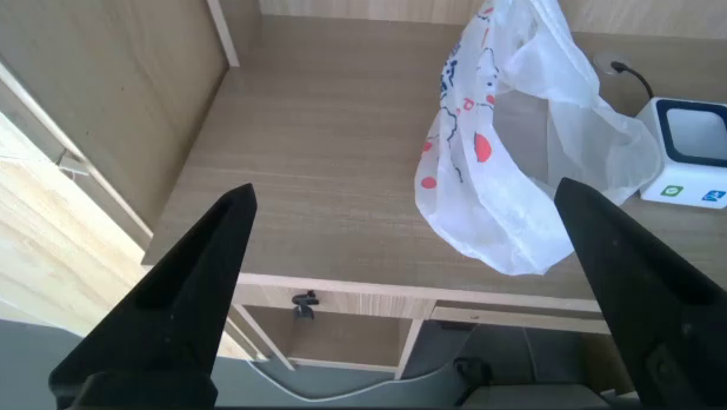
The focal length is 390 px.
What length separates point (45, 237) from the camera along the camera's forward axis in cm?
46.8

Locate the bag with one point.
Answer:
(508, 145)

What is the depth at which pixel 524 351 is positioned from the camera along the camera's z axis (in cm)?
100.4

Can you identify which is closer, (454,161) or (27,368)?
(454,161)

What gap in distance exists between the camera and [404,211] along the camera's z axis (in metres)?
0.433

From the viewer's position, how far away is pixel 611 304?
3.88 inches

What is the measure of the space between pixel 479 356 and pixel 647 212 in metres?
0.678

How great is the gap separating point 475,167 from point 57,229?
461 millimetres

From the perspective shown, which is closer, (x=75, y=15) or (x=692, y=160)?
(x=75, y=15)

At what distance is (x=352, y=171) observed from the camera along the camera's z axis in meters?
0.466

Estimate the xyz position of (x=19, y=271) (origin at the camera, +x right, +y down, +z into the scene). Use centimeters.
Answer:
(-52.5, 10.1, 59.9)

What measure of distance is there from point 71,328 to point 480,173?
101.7cm

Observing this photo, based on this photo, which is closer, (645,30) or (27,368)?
(645,30)

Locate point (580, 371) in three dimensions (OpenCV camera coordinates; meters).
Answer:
(0.545, 0.419, 0.974)

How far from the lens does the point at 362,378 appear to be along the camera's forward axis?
0.974m

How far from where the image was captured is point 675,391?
0.077 meters

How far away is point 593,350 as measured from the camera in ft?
3.114

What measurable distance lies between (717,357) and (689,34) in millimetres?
779
